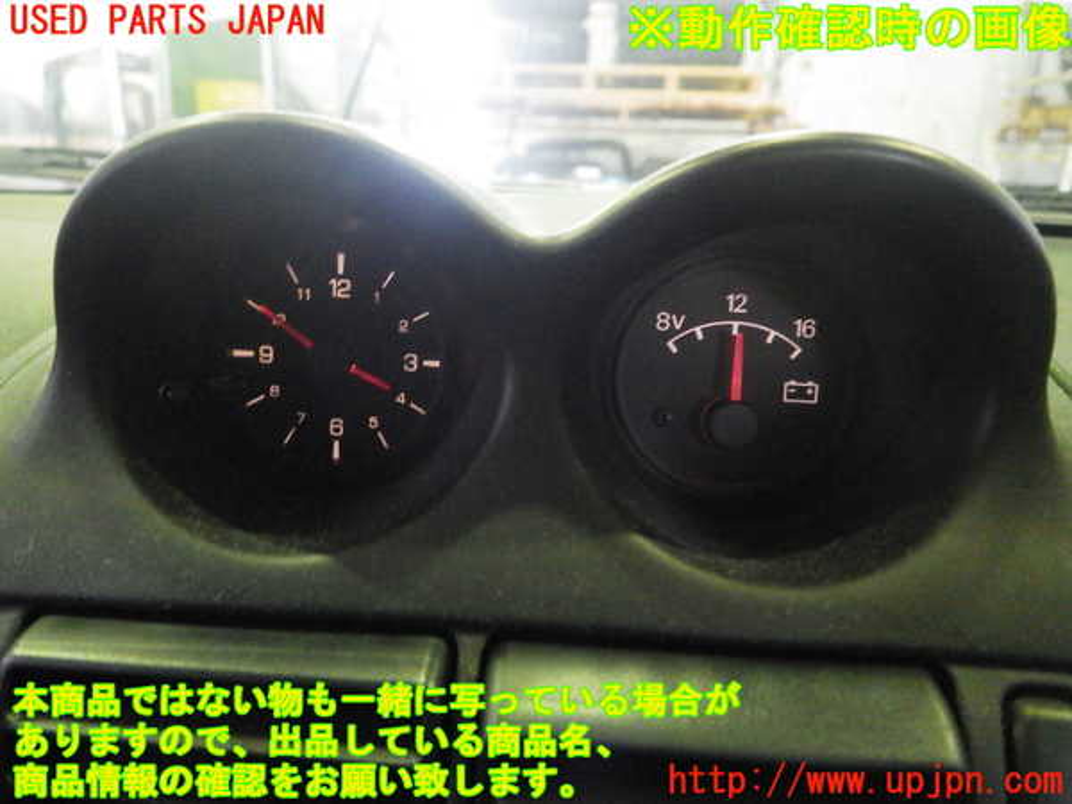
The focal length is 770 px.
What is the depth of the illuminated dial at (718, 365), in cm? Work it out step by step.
Endpoints: (614, 379), (849, 379)
Actual size ≈ 6.2 cm
Size in pixels = 849 - 614 = 235 px
Distance from the camera = focal length × actual size / size in pixels = 770 × 6.2 / 235 = 20.3 cm
